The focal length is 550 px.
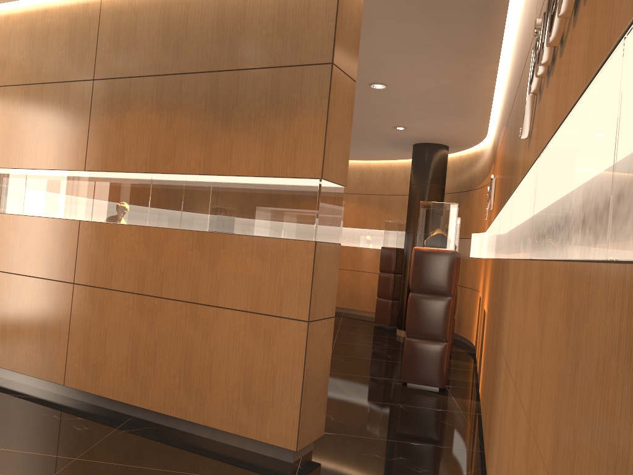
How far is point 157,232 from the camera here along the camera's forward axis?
13.4 feet

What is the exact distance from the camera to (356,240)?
11.9m

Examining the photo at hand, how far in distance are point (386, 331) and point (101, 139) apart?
6614mm

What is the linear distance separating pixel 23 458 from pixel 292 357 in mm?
1703

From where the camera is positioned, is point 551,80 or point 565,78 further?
point 551,80

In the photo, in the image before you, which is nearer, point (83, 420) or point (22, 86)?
point (83, 420)

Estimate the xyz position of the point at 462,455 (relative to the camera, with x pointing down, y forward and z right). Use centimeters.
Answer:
(158, 398, 106)

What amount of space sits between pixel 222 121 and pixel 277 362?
1.71 metres

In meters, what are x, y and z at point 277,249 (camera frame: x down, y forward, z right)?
(0.08, 3.63, -0.26)

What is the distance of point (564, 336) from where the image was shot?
49.6 inches

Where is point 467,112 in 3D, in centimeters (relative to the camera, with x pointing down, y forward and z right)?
(-162, 710, 195)

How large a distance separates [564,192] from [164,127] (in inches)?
129

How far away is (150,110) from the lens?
4.18 metres

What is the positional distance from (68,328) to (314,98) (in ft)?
8.97

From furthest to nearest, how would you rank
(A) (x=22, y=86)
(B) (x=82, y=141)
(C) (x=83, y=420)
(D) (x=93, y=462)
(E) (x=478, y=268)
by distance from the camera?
(E) (x=478, y=268) → (A) (x=22, y=86) → (B) (x=82, y=141) → (C) (x=83, y=420) → (D) (x=93, y=462)

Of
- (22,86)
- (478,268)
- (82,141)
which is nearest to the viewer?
(82,141)

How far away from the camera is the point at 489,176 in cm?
835

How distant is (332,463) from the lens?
3617 millimetres

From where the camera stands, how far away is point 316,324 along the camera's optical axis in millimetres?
3603

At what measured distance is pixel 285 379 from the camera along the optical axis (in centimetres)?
356

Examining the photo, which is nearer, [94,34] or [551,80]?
[551,80]

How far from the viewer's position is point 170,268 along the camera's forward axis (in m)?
4.02

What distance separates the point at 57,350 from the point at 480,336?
4706mm
